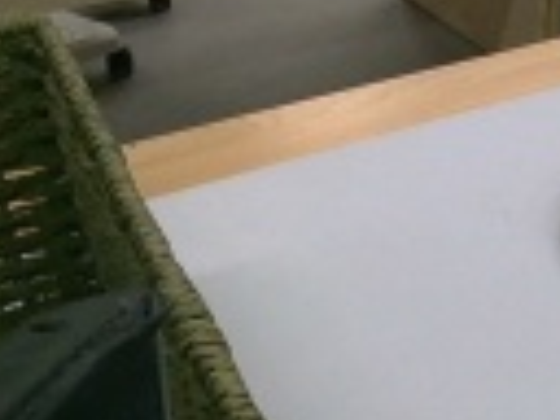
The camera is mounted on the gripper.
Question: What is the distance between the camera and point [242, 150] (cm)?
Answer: approximately 54.5 centimeters

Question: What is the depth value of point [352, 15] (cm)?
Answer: approximately 220.4 centimeters

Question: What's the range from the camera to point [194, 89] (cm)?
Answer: approximately 193.8 centimeters

